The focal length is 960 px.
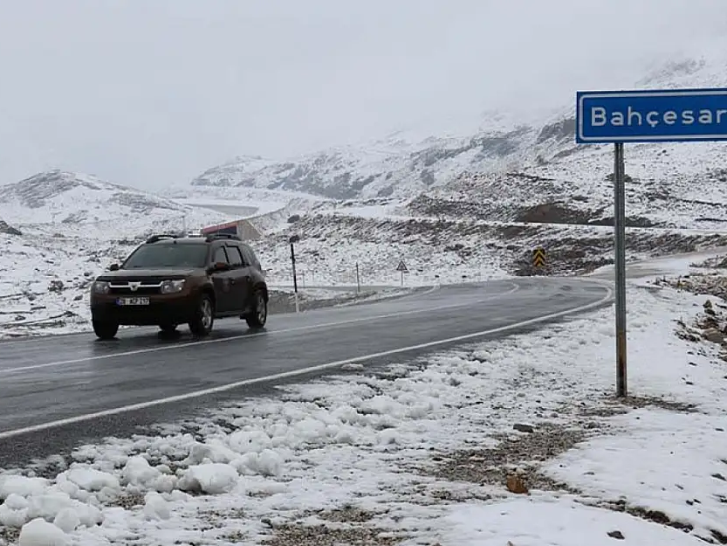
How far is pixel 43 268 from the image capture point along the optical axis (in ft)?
192

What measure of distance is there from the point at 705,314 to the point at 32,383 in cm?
1396

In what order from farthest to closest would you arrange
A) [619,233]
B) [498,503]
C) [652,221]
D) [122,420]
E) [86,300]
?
[652,221], [86,300], [619,233], [122,420], [498,503]

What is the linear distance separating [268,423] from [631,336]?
26.6 ft

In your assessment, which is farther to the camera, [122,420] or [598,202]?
[598,202]

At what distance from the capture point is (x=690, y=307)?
67.0 ft

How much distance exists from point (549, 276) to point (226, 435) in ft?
148

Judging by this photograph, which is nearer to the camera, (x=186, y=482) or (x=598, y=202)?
(x=186, y=482)

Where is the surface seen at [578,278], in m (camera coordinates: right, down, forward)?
(9.55, 0.23, 42.53)

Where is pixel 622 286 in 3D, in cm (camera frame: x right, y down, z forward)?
(248, 13, 915)

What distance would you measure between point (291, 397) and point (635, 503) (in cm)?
367

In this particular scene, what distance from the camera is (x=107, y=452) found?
6111 mm

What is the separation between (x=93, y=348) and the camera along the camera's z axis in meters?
13.1

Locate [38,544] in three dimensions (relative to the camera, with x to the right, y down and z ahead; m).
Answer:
(-1.42, 1.19, 4.20)

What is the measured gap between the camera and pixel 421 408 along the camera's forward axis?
26.6 feet

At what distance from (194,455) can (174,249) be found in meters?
9.60

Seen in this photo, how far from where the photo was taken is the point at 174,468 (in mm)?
5950

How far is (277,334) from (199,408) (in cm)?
727

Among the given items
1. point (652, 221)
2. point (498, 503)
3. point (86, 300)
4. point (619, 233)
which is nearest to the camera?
point (498, 503)

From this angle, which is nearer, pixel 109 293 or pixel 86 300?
pixel 109 293

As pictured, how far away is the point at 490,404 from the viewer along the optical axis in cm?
874

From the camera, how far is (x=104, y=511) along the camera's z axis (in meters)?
4.89

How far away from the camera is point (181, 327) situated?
1713cm
